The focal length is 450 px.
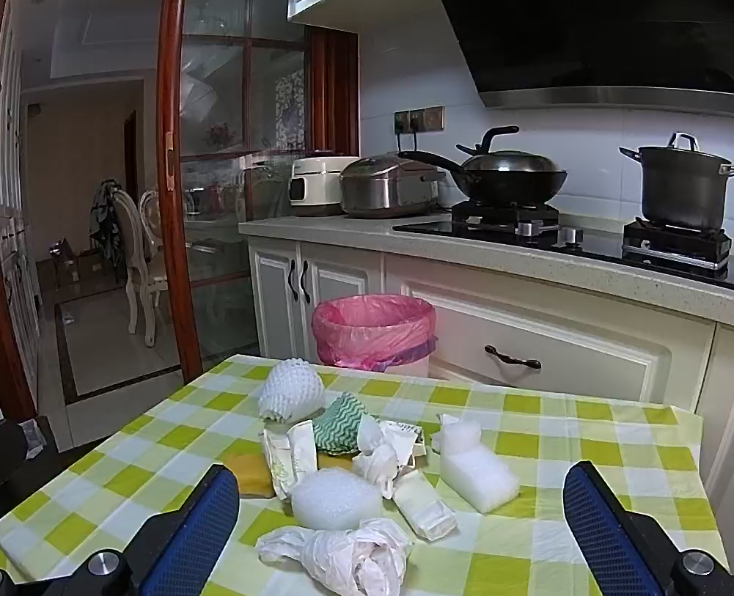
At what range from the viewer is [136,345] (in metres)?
2.759

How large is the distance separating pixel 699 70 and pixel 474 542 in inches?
43.25

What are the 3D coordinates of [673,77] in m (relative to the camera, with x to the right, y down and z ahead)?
(0.717, -0.566, 0.817)

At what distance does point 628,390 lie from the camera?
0.657 m

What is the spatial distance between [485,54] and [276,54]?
992mm

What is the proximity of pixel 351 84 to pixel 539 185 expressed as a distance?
1.208 meters

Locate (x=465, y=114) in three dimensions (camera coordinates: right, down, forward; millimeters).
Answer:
(336, -658, 1490)

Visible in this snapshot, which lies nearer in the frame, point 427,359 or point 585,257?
point 585,257

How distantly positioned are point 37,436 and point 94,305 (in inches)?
126.93

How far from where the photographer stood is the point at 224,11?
1.533 meters

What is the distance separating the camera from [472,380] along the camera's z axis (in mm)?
935

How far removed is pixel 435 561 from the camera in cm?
36.3

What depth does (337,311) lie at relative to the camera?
0.970 m

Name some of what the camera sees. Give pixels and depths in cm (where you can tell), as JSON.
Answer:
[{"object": "pink-lined bin", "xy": [374, 330], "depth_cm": 79.7}, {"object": "green-white cloth", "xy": [342, 424], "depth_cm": 48.1}, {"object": "white foam block", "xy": [476, 465], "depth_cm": 45.3}, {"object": "white foam net", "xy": [291, 389]}, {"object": "crumpled white plastic bag", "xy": [352, 556], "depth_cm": 31.9}]

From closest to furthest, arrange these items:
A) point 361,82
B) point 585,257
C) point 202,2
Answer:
point 585,257, point 202,2, point 361,82

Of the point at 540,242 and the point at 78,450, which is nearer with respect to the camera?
the point at 540,242

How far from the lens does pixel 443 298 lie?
0.960 meters

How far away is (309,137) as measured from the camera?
1923 mm
